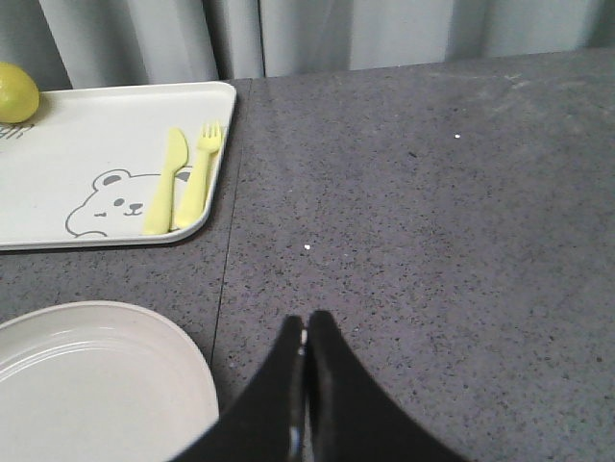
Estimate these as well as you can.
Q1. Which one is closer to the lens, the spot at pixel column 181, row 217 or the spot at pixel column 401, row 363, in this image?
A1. Pretty sure it's the spot at pixel column 401, row 363.

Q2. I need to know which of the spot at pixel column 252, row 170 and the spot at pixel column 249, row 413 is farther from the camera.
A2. That's the spot at pixel column 252, row 170.

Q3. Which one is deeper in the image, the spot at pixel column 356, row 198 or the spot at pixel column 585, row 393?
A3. The spot at pixel column 356, row 198 is further.

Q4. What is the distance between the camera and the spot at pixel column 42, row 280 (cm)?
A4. Its depth is about 37.3cm.

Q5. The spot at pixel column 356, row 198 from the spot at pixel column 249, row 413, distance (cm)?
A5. ~35.4cm

